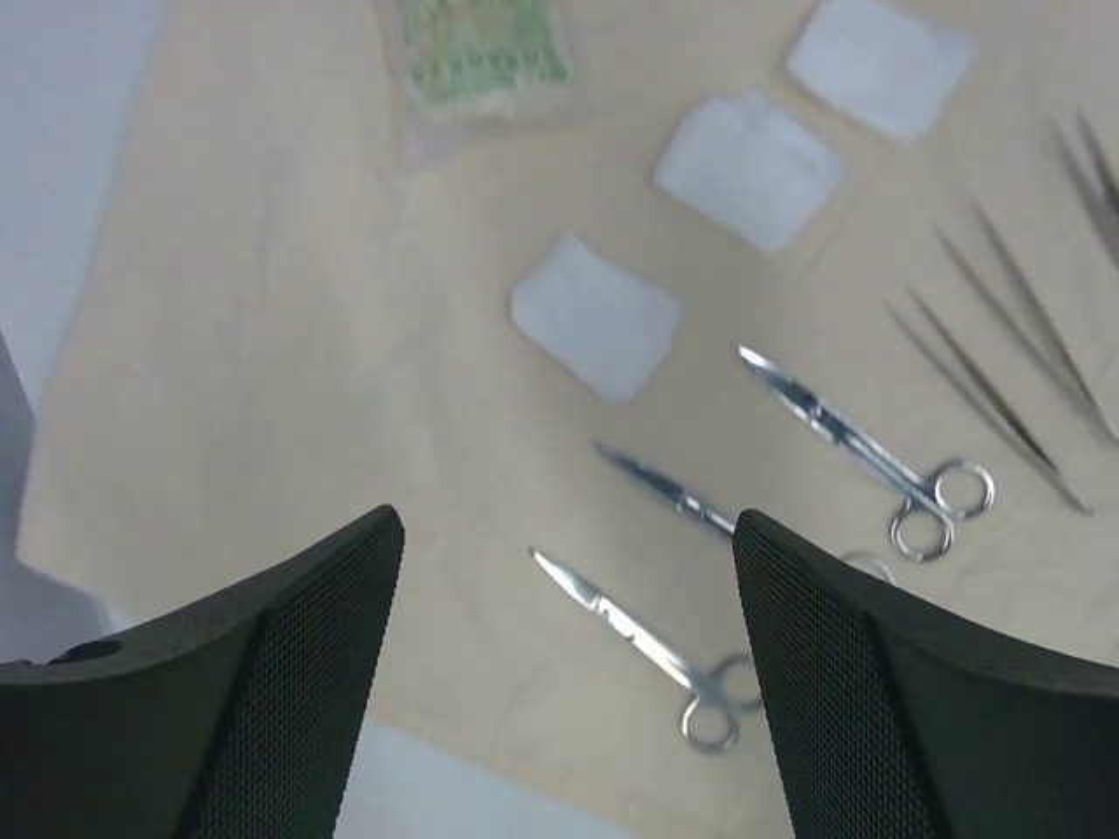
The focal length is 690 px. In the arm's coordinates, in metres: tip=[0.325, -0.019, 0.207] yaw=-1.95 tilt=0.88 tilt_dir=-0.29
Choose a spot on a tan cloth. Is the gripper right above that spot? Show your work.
Tan cloth: pixel (292, 357)
Spot straight below the gripper: (608, 473)
Gap right in the picture ≈ -0.159 m
Gap up in the picture ≈ 0.055 m
Picture right, in the arm's axes = (cos(yaw), sin(yaw)) = (cos(-1.95), sin(-1.95)) = (-0.370, -0.929)
Picture up, in the arm's axes = (-sin(yaw), cos(yaw)) = (0.929, -0.370)
Move = gap right × picture right + gap up × picture up = -0.159 × (-0.370, -0.929) + 0.055 × (0.929, -0.370) = (0.110, 0.127) m
Target = tip + move = (0.325, -0.019) + (0.110, 0.127) = (0.435, 0.108) m
Length of the move = √(0.110² + 0.127²) = 0.168 m
Lined up (within 0.02 m)? 0.168 ≥ 0.02, so no
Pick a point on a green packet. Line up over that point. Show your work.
Green packet: pixel (479, 60)
Spot straight below the gripper: (608, 473)
Gap right in the picture ≈ -0.059 m
Gap up in the picture ≈ 0.189 m
Picture right, in the arm's axes = (cos(yaw), sin(yaw)) = (cos(-1.95), sin(-1.95)) = (-0.370, -0.929)
Picture up, in the arm's axes = (-sin(yaw), cos(yaw)) = (0.929, -0.370)
Move = gap right × picture right + gap up × picture up = -0.059 × (-0.370, -0.929) + 0.189 × (0.929, -0.370) = (0.197, -0.015) m
Target = tip + move = (0.325, -0.019) + (0.197, -0.015) = (0.522, -0.034) m
Length of the move = √(0.197² + (-0.015)²) = 0.198 m
Lined up already (within 0.02 m)? 0.198 ≥ 0.02, so no
